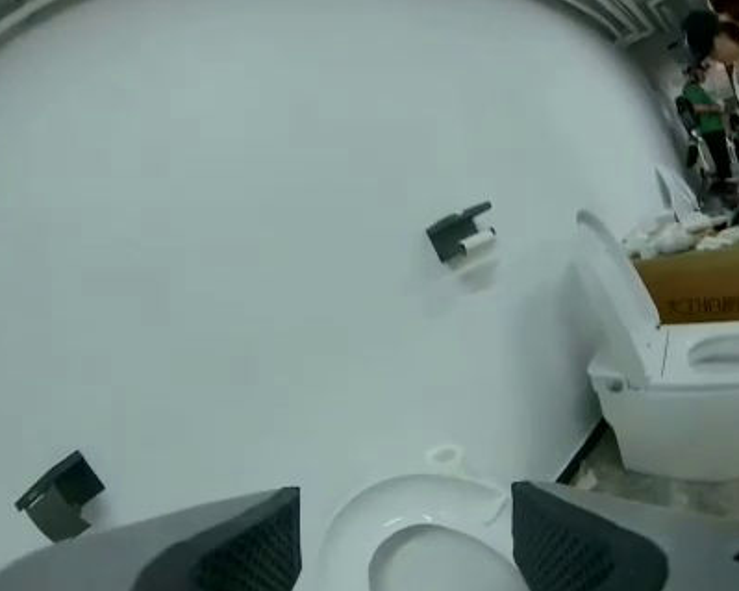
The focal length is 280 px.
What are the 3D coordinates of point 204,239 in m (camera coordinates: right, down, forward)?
(-0.350, -0.126, 0.573)

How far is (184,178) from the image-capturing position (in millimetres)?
580

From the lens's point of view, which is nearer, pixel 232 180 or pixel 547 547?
pixel 547 547

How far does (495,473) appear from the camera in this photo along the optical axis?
69.3 centimetres

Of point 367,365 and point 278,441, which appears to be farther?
point 367,365

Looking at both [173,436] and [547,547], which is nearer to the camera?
[547,547]

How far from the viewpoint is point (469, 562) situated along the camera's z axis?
270mm

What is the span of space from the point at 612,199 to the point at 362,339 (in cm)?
149.3

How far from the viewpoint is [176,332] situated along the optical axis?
521 millimetres

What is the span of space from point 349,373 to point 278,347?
165 mm

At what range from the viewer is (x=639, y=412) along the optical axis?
57.9cm

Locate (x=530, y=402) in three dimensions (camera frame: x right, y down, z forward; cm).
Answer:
(53.0, 34.2, 77.7)

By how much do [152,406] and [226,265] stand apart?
326 mm

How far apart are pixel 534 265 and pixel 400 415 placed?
0.68 m

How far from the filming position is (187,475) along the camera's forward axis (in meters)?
0.46

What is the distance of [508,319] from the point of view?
0.79m

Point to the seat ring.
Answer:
[345,578]

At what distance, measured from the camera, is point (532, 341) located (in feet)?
2.67
